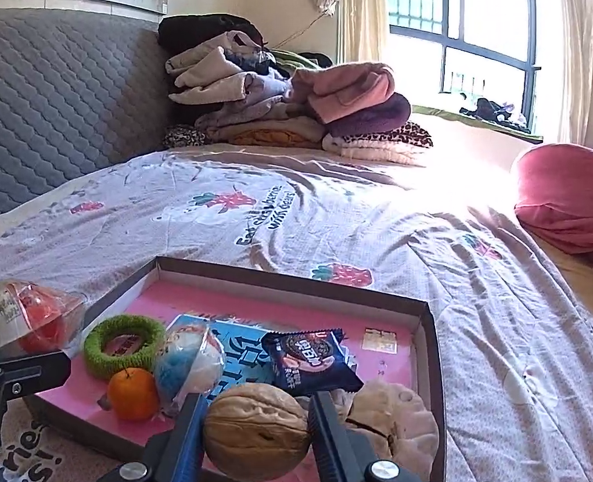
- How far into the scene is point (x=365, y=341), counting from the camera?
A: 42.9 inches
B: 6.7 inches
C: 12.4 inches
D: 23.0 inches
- C
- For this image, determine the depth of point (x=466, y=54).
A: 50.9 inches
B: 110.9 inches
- B
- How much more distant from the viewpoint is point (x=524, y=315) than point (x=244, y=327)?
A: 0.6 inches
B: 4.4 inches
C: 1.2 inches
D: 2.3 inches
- D
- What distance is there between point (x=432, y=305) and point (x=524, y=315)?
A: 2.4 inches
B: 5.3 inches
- B
